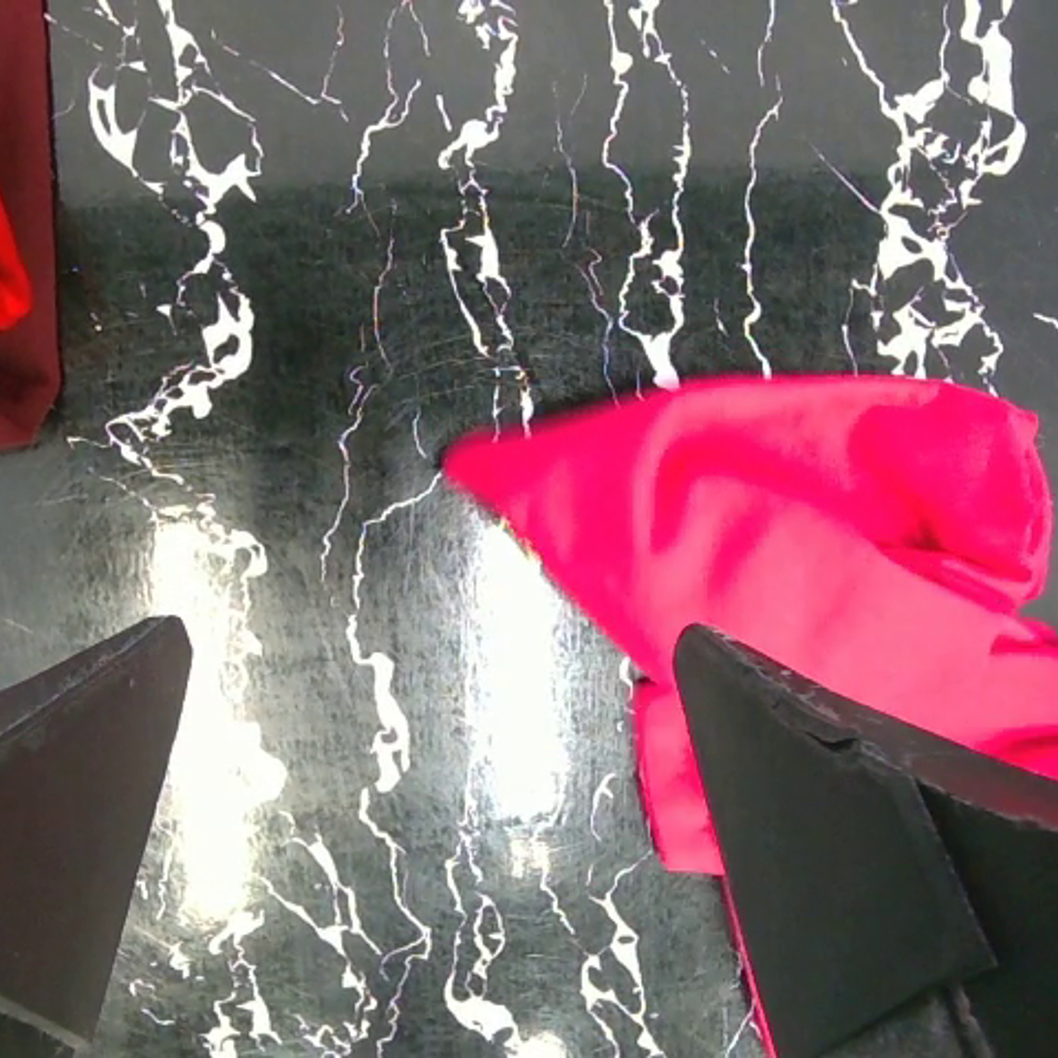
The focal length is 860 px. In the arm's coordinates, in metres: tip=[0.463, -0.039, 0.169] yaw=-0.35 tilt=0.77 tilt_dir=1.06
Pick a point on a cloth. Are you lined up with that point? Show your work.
Cloth: at (847, 523)
Where the gripper would land if lowered vertically: (367, 544)
Error right in the image ≈ 0.168 m
Error up in the image ≈ 0.009 m
Image right, in the arm's axes = (cos(yaw), sin(yaw)) = (cos(-0.35), sin(-0.35)) = (0.939, -0.343)
Image up, in the arm's axes = (-sin(yaw), cos(yaw)) = (0.343, 0.939)
Move = error right · image right + error up · image up = 0.168 · (0.939, -0.343) + 0.009 · (0.343, 0.939) = (0.161, -0.049) m
Target = tip + move = (0.463, -0.039) + (0.161, -0.049) = (0.624, -0.088) m
Distance to move = √(0.161² + (-0.049)²) = 0.168 m
Lined up (within 0.02 m)? 0.168 ≥ 0.02, so no
